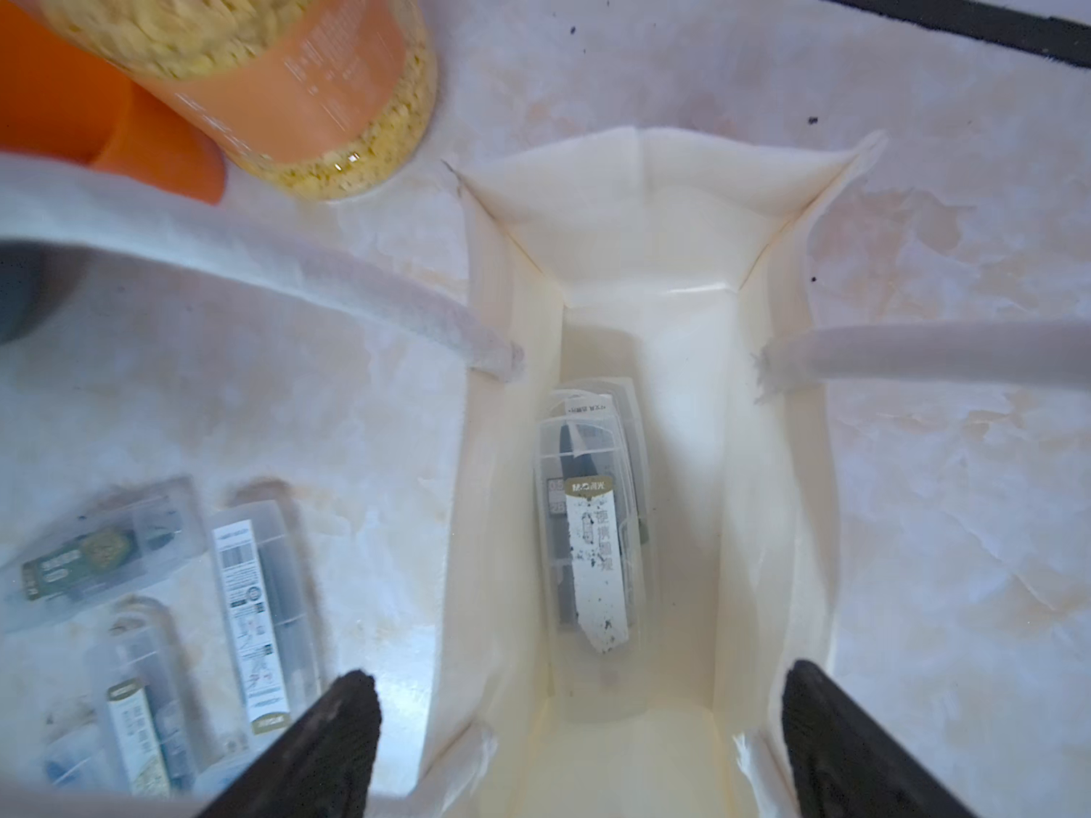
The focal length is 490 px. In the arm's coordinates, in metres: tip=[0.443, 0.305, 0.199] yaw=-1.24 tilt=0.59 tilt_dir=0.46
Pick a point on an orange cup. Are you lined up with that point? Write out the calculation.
Orange cup: pixel (14, 92)
Where the gripper would land: (608, 588)
Offset right in the picture ≈ -0.333 m
Offset up in the picture ≈ 0.239 m
Picture right, in the arm's axes = (cos(yaw), sin(yaw)) = (cos(-1.24), sin(-1.24)) = (0.325, -0.946)
Picture up, in the arm's axes = (-sin(yaw), cos(yaw)) = (0.946, 0.325)
Move = offset right × picture right + offset up × picture up = -0.333 × (0.325, -0.946) + 0.239 × (0.946, 0.325) = (0.118, 0.393) m
New position = tip + move = (0.443, 0.305) + (0.118, 0.393) = (0.561, 0.698) m
Distance to move = √(0.118² + 0.393²) = 0.410 m
Lined up (within 0.02 m)? 0.410 ≥ 0.02, so no
